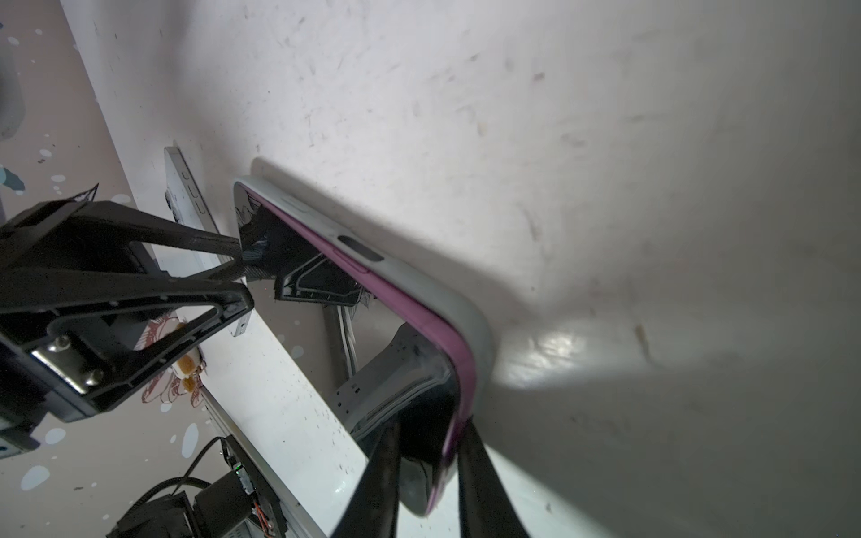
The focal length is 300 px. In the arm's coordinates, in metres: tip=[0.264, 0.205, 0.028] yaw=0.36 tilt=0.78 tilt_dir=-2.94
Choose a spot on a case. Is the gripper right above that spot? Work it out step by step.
Case: at (480, 335)
Going straight down, the gripper lands at: (425, 437)
Error right in the picture ≈ 0.012 m
Error up in the picture ≈ 0.035 m
Picture right, in the arm's axes = (cos(yaw), sin(yaw)) = (cos(0.36), sin(0.36)) = (0.936, 0.352)
Picture up, in the arm's axes = (-sin(yaw), cos(yaw)) = (-0.352, 0.936)
Move = error right · picture right + error up · picture up = 0.012 · (0.936, 0.352) + 0.035 · (-0.352, 0.936) = (-0.001, 0.037) m
Target = tip + move = (0.264, 0.205) + (-0.001, 0.037) = (0.263, 0.242) m
Length of the move = √((-0.001)² + 0.037²) = 0.037 m
Lined up (within 0.02 m)? 0.037 ≥ 0.02, so no
